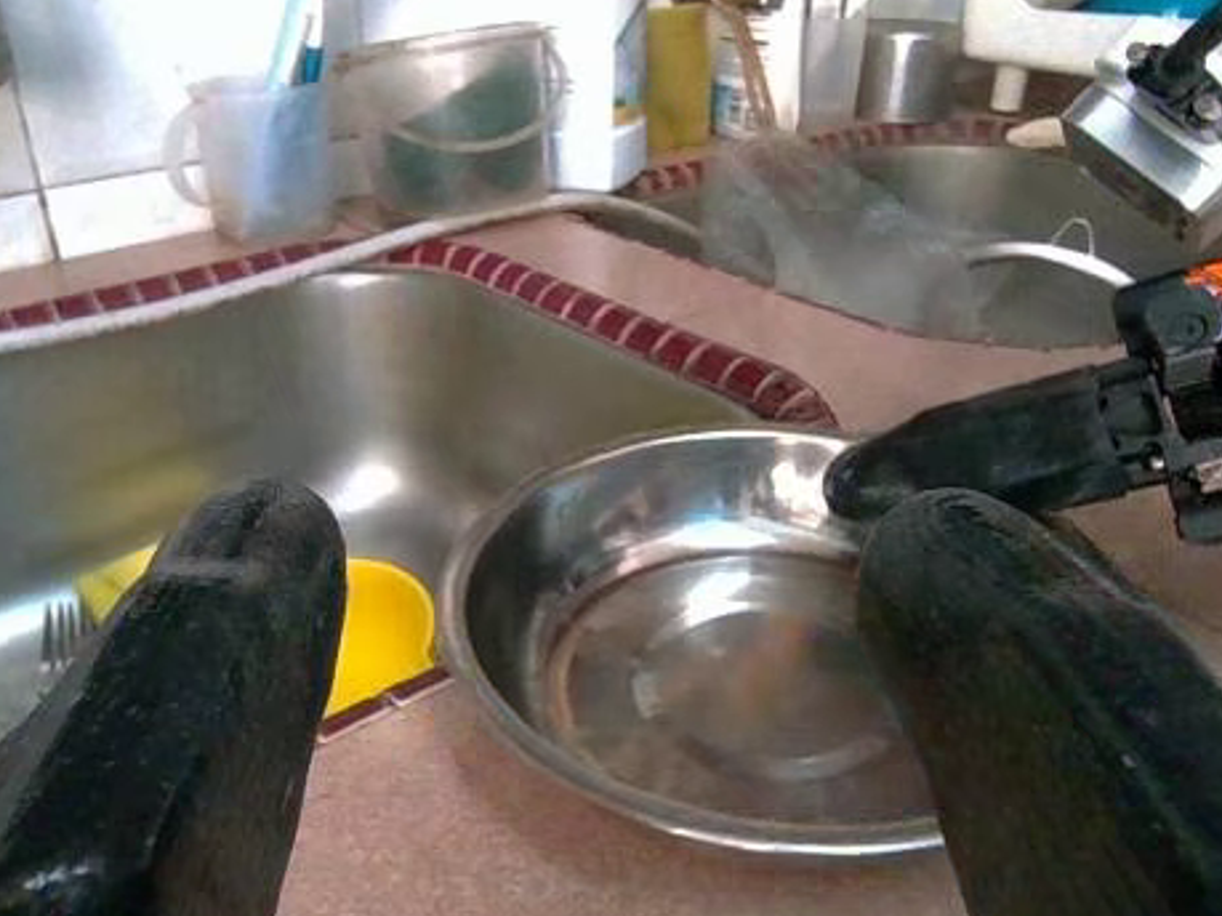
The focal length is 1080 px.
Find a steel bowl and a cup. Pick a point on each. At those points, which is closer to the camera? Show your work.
Steel bowl: pixel (653, 600), depth ≈ 29.0 cm
Cup: pixel (267, 179), depth ≈ 55.5 cm
Depths: 29.0 < 55.5
Answer: steel bowl
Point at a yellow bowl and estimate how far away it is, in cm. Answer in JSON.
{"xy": [387, 627], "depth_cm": 44.4}
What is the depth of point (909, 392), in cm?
39.1
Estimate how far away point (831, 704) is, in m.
0.255
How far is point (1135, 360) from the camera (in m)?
0.231
